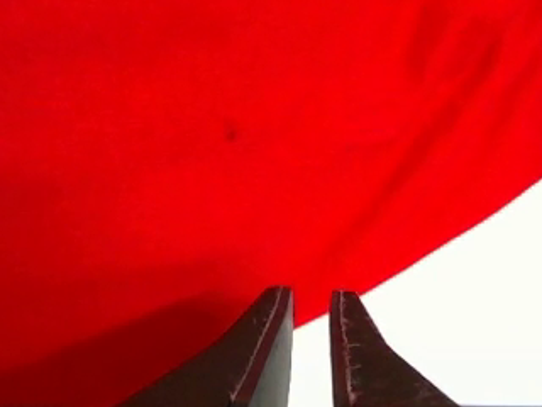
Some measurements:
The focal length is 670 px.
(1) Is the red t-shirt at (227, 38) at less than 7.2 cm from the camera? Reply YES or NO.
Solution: NO
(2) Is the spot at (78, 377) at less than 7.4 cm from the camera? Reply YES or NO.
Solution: NO
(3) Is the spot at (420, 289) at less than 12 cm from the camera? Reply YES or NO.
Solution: NO
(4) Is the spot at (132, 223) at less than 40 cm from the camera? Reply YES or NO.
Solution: YES
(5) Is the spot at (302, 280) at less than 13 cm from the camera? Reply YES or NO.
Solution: NO
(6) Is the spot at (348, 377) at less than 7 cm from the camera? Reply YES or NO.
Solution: NO
